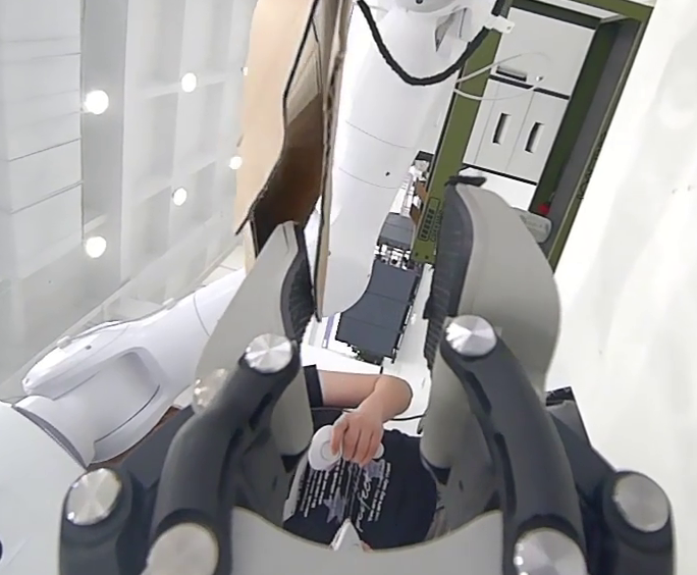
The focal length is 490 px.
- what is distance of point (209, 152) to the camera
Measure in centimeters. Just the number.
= 614.8
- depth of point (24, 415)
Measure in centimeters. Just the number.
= 43.0
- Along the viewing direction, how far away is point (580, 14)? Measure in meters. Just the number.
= 1.194
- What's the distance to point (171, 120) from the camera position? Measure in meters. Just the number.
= 5.425
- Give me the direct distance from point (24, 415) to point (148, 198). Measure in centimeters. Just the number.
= 553.3
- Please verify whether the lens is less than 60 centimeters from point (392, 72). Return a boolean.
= true
